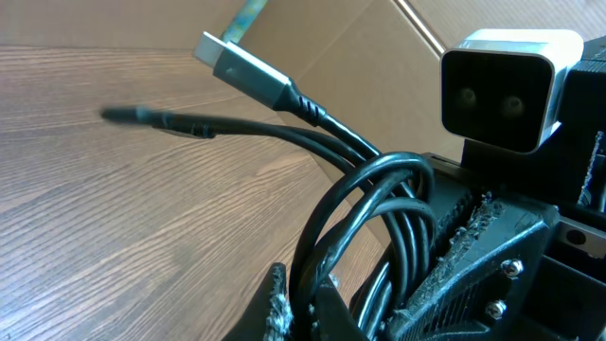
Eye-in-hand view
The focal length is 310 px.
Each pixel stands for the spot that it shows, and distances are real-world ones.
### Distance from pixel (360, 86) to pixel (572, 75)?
716mm

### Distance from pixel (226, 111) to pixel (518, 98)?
720mm

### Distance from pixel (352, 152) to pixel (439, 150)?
731mm

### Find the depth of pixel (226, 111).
770mm

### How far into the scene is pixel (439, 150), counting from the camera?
763mm

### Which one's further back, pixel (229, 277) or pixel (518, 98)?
Pixel (229, 277)

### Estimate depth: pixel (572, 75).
105mm

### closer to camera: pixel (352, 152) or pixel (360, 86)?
Pixel (352, 152)

